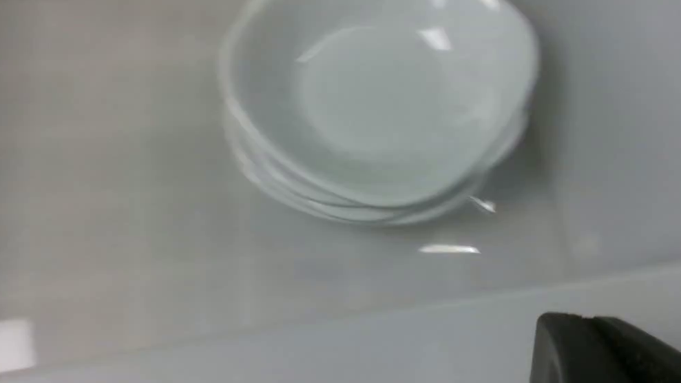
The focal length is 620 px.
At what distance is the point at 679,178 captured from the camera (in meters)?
0.233

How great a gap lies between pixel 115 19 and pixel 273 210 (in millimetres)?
141

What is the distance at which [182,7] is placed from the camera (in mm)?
347

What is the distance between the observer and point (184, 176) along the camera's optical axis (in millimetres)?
307

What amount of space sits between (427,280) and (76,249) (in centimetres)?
16.4

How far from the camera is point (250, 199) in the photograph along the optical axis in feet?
1.000

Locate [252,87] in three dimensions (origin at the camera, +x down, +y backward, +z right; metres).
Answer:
(-0.044, -0.265, -0.037)

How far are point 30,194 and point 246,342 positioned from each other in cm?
20.3

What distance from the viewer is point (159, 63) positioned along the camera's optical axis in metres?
0.332

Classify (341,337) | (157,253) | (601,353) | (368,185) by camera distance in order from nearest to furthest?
(601,353) → (341,337) → (368,185) → (157,253)

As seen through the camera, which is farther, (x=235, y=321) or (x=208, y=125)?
(x=208, y=125)

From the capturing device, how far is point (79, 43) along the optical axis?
1.095 ft

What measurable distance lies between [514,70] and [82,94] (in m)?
0.214

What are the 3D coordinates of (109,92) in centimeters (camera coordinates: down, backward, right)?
(-5.1, -32.3, -11.8)

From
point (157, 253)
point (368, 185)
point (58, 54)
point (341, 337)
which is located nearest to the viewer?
point (341, 337)

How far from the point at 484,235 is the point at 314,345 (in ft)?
0.600

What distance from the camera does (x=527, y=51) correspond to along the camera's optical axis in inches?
10.73

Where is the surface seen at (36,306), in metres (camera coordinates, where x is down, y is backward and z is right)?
(0.051, -0.278, -0.134)

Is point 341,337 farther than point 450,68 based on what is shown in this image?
No

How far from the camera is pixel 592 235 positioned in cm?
28.4

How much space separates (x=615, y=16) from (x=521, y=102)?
55mm

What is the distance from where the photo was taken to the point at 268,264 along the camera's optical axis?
293mm

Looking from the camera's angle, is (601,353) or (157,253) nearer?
(601,353)
